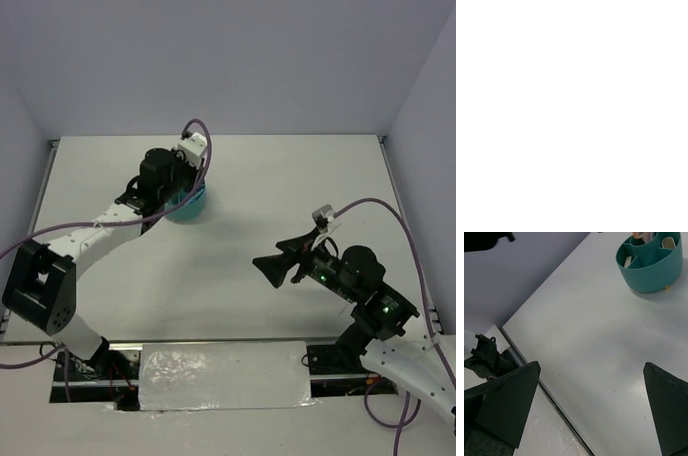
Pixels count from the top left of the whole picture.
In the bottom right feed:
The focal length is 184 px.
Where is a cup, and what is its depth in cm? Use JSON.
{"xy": [652, 276], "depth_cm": 40.2}
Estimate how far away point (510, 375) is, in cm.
10.7
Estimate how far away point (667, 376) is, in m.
0.11
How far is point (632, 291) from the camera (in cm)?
49.8
